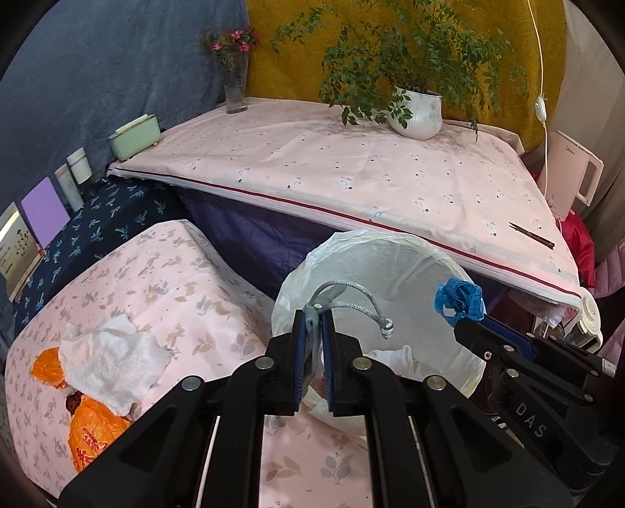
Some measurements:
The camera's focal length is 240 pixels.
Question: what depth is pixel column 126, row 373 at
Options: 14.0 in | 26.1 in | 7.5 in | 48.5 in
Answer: 7.5 in

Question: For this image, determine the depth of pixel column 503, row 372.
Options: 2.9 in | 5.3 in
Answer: 2.9 in

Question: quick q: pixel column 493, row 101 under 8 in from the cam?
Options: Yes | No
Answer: No

